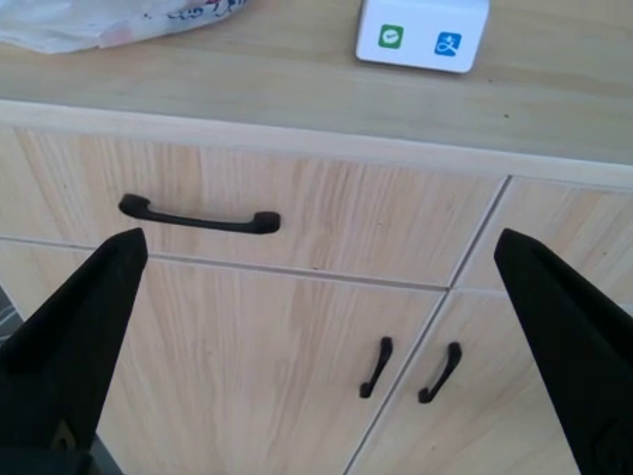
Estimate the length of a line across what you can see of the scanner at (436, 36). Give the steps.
Actual size ≈ 9.4 cm
Opposite edges: (357, 36), (481, 36)
Size in pixels = 481 - 357 = 124 px
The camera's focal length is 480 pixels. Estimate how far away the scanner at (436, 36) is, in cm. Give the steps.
Distance = focal length * actual size / size in pixels = 480 * 9.4 / 124 = 36.4 cm
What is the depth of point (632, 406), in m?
0.080
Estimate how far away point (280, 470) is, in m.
0.854
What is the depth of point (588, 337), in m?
0.092
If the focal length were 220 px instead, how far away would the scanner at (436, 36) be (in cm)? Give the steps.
Distance = focal length * actual size / size in pixels = 220 * 9.4 / 124 = 16.7 cm
